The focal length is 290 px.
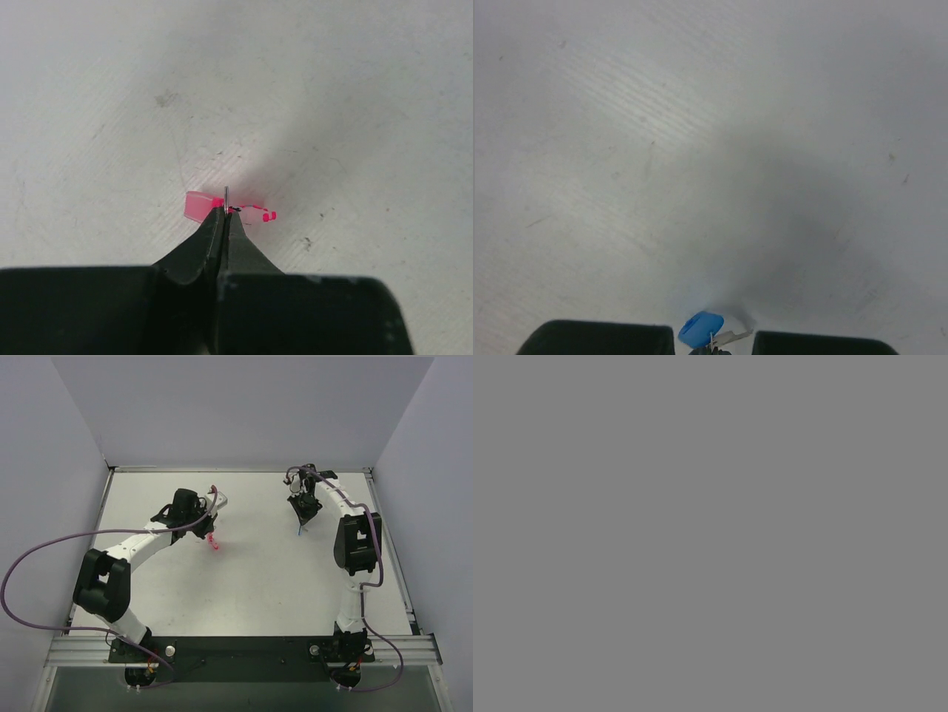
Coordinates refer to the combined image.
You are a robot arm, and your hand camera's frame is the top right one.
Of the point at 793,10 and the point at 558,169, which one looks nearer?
the point at 793,10

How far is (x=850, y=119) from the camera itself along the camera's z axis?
0.518 ft

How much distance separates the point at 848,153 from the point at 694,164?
0.295ft

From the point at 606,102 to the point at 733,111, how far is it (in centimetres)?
7.0

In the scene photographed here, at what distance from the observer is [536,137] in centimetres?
17.2

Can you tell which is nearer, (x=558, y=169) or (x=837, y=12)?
(x=837, y=12)

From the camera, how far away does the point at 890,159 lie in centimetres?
16.7

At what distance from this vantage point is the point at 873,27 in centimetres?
13.7

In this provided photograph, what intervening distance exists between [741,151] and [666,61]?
0.06m

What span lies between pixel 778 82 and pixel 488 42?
0.496 feet

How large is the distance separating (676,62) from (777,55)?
0.167 ft

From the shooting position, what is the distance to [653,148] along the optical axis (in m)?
0.17

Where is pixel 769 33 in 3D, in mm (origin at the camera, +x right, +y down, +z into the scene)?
(29, -69, 141)

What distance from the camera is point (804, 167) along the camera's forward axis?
0.17 meters

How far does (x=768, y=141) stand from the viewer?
16.6 cm

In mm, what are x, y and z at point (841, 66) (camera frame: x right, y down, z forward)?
(67, -56, 146)

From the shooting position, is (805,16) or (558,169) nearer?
(805,16)

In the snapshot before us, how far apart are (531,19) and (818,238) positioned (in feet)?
0.66

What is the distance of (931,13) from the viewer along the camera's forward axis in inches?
5.25

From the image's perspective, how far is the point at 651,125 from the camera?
0.542 feet

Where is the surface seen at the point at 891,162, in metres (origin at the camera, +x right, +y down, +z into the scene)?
(0.106, -0.008, 0.168)
